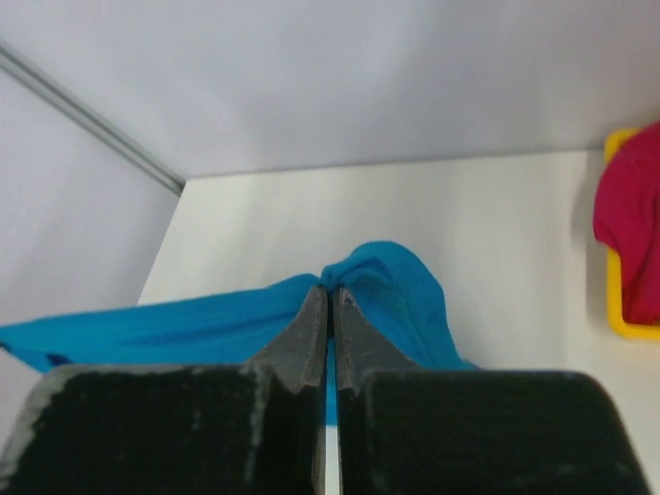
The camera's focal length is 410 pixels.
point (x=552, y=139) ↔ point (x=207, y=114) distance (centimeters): 52
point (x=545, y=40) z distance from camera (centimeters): 42
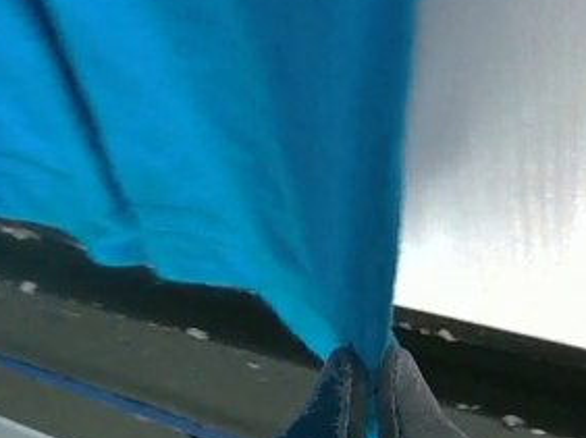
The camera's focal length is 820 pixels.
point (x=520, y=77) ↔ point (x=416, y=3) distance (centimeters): 2
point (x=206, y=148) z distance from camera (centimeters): 19
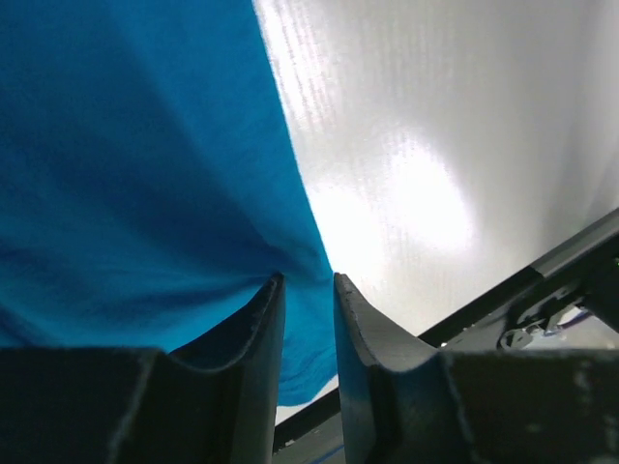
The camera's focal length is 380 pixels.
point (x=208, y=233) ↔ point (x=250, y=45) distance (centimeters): 6
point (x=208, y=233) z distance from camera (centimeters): 12
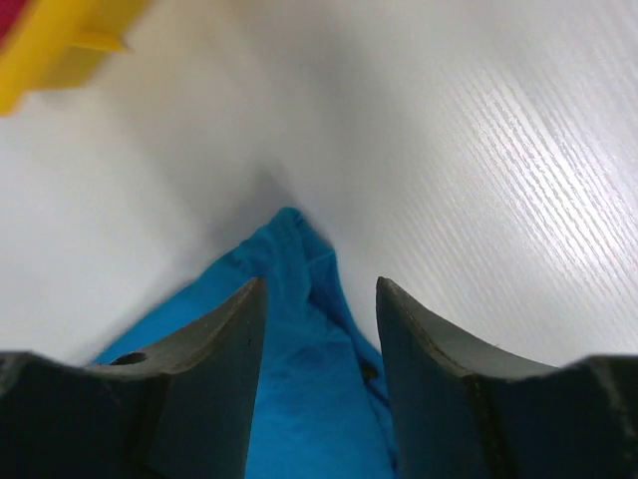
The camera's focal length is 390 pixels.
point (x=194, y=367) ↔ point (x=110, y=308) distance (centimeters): 28
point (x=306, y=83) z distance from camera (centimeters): 21
